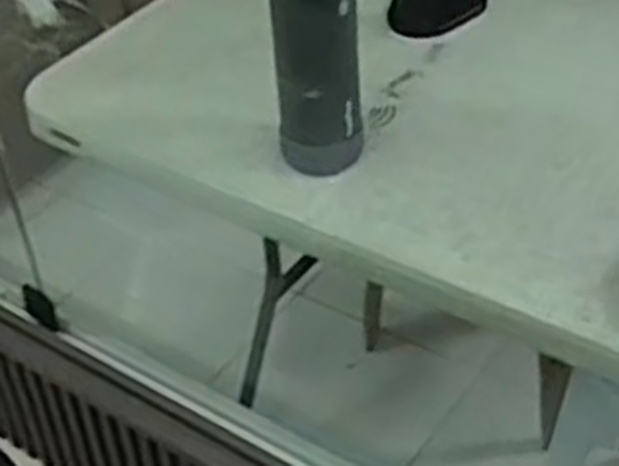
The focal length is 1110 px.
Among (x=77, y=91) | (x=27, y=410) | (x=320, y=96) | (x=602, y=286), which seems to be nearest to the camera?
(x=602, y=286)

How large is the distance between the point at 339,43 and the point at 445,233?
0.23 m

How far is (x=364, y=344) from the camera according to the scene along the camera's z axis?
1.95 m

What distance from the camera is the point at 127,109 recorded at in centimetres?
132.2

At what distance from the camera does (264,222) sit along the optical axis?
48.24 inches

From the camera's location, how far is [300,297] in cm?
195.8

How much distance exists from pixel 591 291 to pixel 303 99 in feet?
1.20

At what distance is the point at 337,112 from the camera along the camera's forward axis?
1.20 metres

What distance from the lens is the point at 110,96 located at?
4.373 ft

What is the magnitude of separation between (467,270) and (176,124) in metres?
0.40

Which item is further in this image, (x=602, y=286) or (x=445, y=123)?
(x=445, y=123)

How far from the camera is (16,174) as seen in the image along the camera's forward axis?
2422mm

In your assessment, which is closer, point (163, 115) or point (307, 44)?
point (307, 44)

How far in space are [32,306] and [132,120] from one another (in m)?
0.48

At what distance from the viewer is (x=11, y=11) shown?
7.848ft

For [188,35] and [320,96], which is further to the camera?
[188,35]

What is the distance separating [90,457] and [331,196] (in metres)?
0.74

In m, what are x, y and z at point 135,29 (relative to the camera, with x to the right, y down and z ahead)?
(-0.217, -0.254, 1.374)

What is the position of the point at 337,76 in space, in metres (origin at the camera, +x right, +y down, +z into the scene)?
(0.030, -0.167, 1.175)

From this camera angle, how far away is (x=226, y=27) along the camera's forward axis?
4.596ft

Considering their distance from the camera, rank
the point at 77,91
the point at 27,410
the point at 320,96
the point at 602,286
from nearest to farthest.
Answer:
the point at 602,286
the point at 320,96
the point at 77,91
the point at 27,410

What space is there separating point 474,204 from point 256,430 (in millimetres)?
496

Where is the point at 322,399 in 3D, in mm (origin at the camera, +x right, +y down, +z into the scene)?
(21, 281, 1885)
